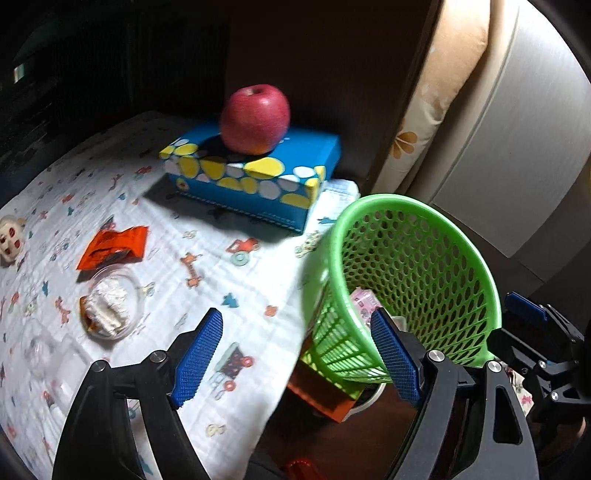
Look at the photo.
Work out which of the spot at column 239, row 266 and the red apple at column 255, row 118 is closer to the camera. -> the red apple at column 255, row 118
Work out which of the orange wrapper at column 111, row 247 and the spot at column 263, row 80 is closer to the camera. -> the orange wrapper at column 111, row 247
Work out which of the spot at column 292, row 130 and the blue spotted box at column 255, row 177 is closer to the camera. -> the blue spotted box at column 255, row 177
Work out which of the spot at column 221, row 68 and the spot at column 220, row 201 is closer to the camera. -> the spot at column 220, row 201
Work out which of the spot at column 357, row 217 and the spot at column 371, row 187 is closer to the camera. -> the spot at column 357, row 217
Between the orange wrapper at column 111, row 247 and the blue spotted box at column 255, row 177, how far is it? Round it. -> 20 cm
